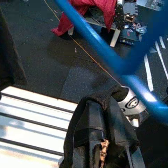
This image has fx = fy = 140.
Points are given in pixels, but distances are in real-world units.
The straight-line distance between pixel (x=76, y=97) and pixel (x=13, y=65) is 0.574 meters.
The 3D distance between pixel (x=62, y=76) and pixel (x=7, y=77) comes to 0.579 meters.
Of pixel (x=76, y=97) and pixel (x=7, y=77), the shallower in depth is pixel (x=7, y=77).
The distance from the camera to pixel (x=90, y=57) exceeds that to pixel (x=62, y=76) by 0.195 meters.
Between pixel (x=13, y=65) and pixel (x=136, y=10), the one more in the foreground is pixel (x=13, y=65).
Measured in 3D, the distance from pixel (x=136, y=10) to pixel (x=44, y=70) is 0.850 meters.
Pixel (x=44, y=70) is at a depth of 1.009 meters.
